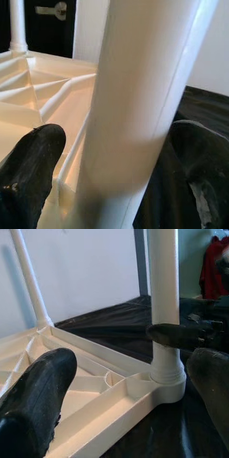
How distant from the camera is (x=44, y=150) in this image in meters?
0.075

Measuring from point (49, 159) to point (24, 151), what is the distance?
1.3 cm

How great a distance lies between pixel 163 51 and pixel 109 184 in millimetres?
58

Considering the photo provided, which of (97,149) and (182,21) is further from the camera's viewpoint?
(97,149)

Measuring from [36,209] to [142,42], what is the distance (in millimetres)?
67

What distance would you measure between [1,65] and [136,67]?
0.483 meters

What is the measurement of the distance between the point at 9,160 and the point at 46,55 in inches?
22.25

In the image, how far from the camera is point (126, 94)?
0.228ft

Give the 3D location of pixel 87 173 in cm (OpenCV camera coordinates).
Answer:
(-1.3, 2.7, 9.0)

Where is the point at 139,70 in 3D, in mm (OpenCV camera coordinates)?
(9, -15, 65)

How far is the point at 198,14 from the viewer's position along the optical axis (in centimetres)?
5.8

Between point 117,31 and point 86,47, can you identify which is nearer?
point 117,31

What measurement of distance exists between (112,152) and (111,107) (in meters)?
0.019

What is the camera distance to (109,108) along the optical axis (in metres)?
0.074

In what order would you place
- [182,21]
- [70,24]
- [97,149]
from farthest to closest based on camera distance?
1. [70,24]
2. [97,149]
3. [182,21]

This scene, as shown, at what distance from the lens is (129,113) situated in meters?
0.071

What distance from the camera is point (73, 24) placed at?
649 millimetres

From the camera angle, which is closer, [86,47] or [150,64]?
[150,64]

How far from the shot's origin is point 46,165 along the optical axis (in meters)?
0.075

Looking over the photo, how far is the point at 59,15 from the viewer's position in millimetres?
695

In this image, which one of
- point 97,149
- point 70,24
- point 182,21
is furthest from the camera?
point 70,24

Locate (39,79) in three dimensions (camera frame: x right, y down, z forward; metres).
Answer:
(-0.164, -0.077, 0.413)

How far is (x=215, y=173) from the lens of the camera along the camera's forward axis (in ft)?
0.223
